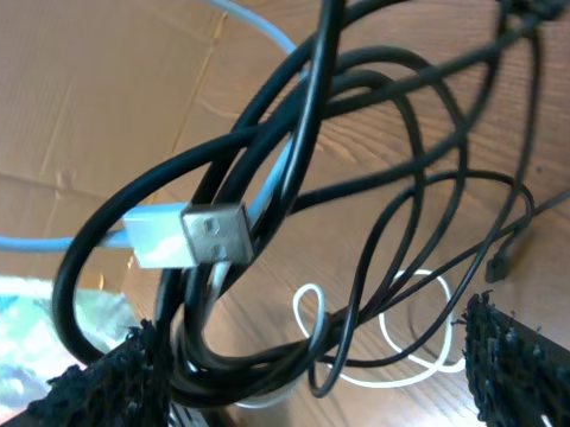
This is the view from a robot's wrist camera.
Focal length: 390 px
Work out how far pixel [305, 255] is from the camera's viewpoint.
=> Roughly 47.9 cm from the viewpoint.
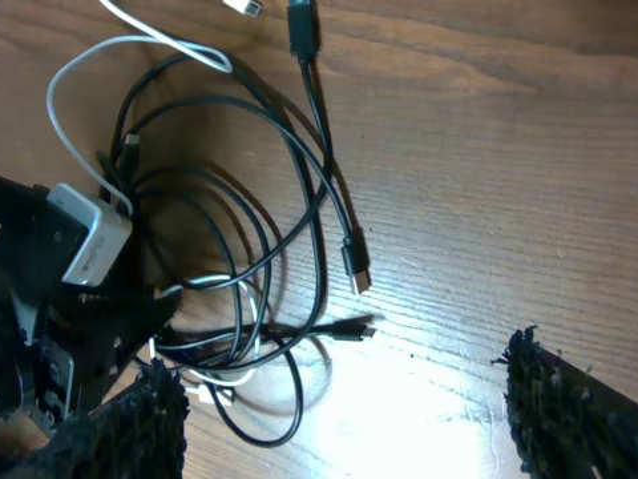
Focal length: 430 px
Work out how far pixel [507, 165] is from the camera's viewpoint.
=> Roughly 22.8 cm from the viewpoint.
